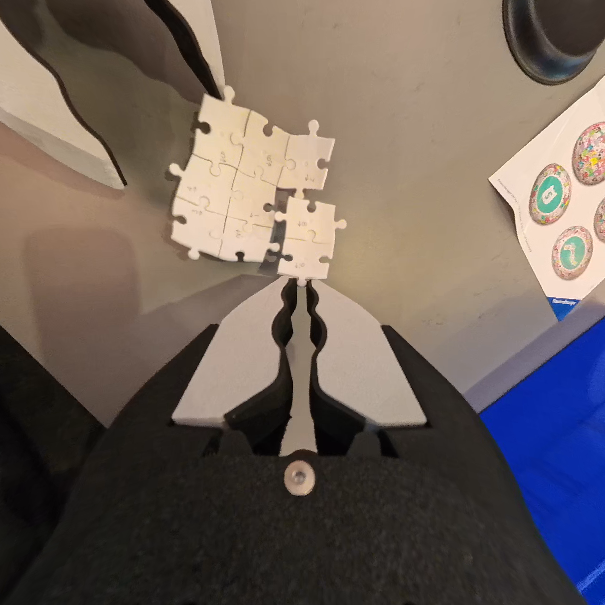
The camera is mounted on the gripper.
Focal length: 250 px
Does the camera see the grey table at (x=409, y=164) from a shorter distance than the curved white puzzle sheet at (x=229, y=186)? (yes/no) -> No
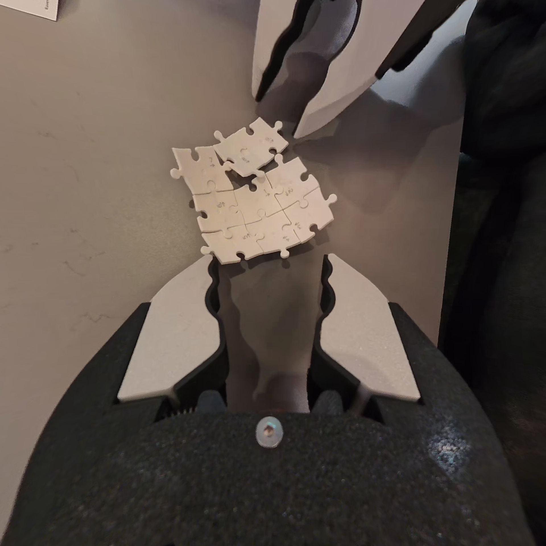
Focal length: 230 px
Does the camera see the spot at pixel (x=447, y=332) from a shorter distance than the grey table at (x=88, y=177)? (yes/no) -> No
